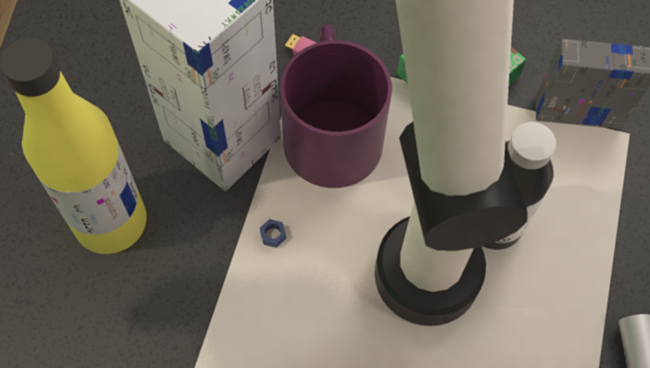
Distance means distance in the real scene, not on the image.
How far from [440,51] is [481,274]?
32.7 centimetres

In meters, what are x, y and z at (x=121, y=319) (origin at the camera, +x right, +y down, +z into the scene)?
(-0.159, 0.105, 0.666)

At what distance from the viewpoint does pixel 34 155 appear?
559 millimetres

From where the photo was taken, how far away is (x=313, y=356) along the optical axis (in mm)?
655

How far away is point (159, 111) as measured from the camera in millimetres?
681

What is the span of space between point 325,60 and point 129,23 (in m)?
0.173

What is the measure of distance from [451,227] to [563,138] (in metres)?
0.283

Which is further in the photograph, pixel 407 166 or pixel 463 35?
pixel 407 166

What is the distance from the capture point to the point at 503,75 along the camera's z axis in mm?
393

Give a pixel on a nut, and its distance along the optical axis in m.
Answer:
[269,226], 0.695 m

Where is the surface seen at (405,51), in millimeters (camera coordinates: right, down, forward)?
(36, -59, 382)

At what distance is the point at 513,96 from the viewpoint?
2.502ft

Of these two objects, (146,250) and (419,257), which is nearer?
(419,257)

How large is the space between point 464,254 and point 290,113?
0.169m

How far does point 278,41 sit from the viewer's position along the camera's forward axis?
2.574 ft

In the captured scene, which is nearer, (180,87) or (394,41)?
(180,87)

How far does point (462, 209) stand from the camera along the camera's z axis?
0.486m

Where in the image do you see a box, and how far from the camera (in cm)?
[593, 83], 69.0 cm

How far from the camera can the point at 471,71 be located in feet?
1.212
